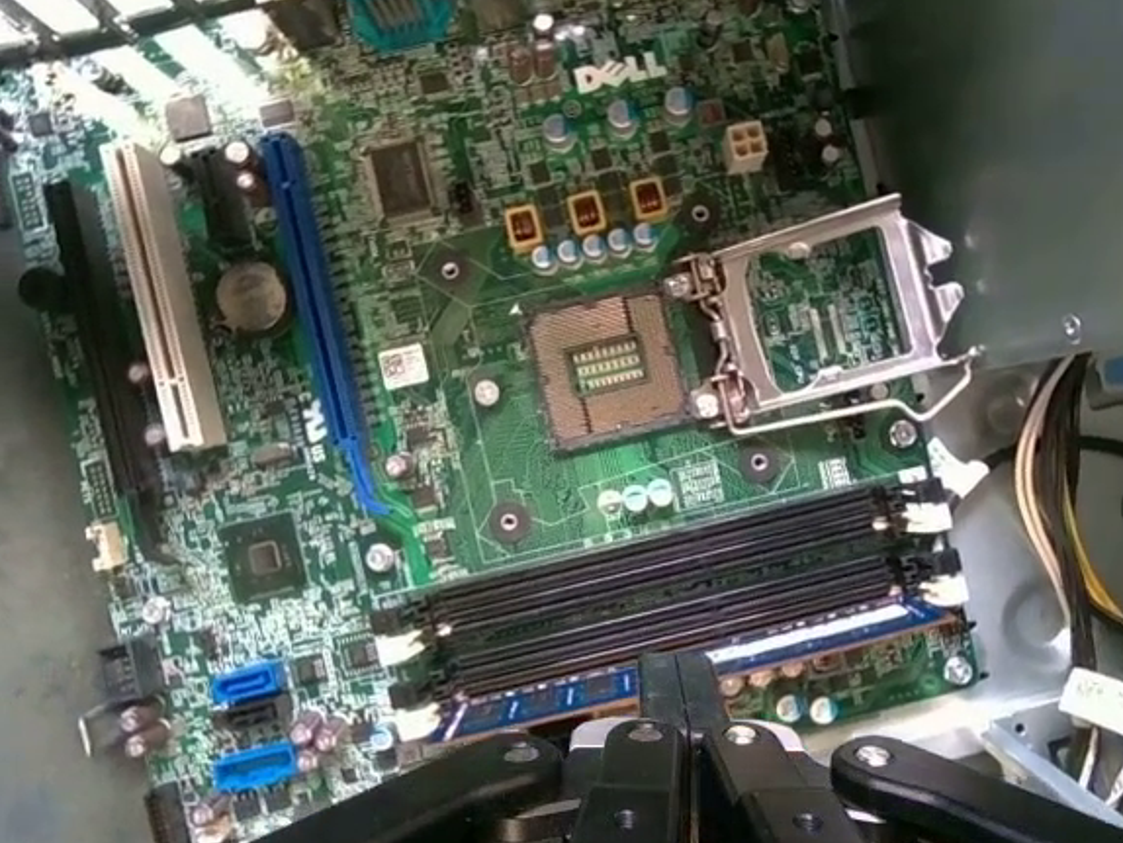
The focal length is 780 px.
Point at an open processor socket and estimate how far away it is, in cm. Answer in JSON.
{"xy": [611, 364], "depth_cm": 22.7}
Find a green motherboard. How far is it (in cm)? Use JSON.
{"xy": [466, 474], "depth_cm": 22.7}
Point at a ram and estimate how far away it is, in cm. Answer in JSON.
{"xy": [826, 650], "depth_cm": 18.6}
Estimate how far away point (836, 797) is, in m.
0.095
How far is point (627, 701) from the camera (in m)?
0.204
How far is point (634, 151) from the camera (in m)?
0.228
